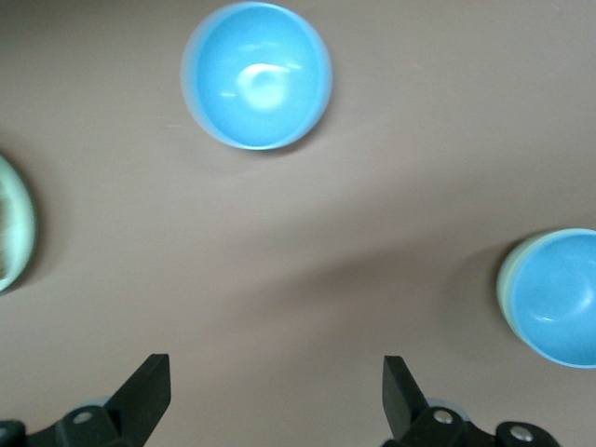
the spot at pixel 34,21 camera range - 0.395 m.
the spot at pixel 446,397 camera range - 0.444 m.
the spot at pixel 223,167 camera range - 0.412 m.
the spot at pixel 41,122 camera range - 0.412 m.
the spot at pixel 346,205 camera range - 0.413 m.
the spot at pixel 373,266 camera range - 0.423 m.
